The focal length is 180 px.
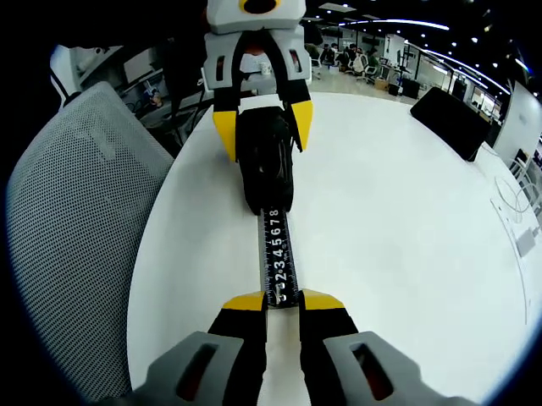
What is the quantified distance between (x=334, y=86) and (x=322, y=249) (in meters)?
3.959

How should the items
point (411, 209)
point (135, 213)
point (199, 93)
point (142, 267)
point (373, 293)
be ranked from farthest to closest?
1. point (199, 93)
2. point (135, 213)
3. point (411, 209)
4. point (142, 267)
5. point (373, 293)

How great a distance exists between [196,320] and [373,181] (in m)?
0.231

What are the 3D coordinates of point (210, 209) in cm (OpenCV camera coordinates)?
(-7.3, 0.2, 18.3)

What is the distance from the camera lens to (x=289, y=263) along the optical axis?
0.132m

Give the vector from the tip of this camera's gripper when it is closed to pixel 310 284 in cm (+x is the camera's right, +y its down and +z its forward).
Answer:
(2.0, -0.2, 0.3)

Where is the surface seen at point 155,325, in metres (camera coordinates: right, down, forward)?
(-0.108, 0.104, 0.104)

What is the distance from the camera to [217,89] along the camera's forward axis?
0.403 feet

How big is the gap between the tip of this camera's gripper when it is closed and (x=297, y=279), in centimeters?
1.4

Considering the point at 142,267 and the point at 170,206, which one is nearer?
the point at 142,267

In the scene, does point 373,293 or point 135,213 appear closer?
point 373,293

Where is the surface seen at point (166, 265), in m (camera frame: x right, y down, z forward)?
(-0.108, 0.056, 0.142)

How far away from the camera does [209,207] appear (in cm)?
18.4

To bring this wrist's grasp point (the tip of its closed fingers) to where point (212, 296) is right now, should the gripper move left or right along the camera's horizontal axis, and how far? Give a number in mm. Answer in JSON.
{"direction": "left", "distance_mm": 57}

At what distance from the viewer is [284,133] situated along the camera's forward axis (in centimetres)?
13.2

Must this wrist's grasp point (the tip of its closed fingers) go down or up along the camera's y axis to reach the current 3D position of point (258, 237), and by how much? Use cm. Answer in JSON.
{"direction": "up", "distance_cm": 3.5}

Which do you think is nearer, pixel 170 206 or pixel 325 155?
pixel 170 206

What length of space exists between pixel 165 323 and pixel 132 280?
0.065m

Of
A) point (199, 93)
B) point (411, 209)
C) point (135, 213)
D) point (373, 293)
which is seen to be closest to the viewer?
point (373, 293)

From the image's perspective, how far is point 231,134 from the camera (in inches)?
5.56

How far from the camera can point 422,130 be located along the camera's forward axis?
30.0 cm

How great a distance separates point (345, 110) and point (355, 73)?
516.4cm

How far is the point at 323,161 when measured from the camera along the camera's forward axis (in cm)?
21.9

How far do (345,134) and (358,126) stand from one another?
52mm

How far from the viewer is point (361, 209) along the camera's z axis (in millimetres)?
170

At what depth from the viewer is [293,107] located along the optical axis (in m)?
0.140

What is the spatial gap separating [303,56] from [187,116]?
143.6 cm
